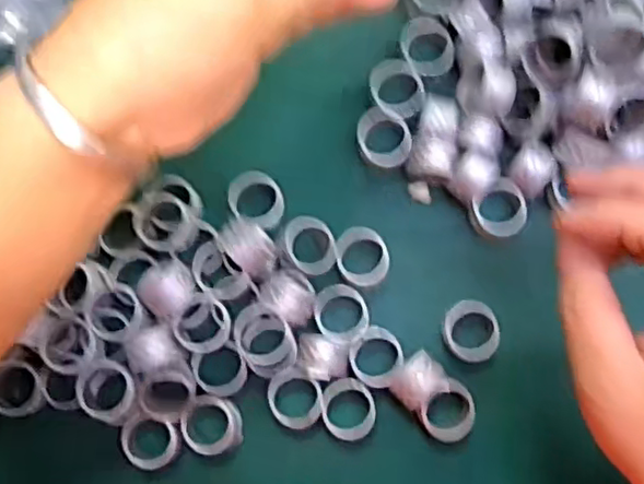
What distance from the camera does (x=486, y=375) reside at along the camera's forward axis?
36.6 centimetres

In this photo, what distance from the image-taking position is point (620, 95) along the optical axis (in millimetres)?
334

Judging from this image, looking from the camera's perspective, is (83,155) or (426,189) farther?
(426,189)

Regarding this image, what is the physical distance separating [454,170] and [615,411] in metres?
0.161

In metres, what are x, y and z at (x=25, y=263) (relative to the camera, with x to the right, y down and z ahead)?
(-0.099, 0.007, 0.234)

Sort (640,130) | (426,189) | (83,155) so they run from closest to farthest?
(83,155) → (640,130) → (426,189)

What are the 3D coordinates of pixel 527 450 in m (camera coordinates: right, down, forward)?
(0.108, 0.109, 0.359)

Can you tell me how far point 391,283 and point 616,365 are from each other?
159 mm

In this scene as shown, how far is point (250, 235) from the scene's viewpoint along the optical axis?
361 mm

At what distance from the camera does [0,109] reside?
212mm

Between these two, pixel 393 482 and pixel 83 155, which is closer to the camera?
pixel 83 155

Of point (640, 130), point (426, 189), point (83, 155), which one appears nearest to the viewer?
point (83, 155)

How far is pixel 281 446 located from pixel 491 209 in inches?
6.61

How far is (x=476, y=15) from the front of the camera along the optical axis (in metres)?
0.373

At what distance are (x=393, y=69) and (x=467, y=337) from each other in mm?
149

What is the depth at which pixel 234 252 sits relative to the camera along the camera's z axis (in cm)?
35.1

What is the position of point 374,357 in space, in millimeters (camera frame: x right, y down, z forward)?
(28, 61, 364)

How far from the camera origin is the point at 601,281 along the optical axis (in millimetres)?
249

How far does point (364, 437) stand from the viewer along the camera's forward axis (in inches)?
14.17

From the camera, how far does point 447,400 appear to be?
1.160 feet

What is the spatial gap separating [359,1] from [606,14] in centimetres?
15.9

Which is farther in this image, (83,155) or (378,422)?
(378,422)

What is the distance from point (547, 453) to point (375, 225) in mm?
151
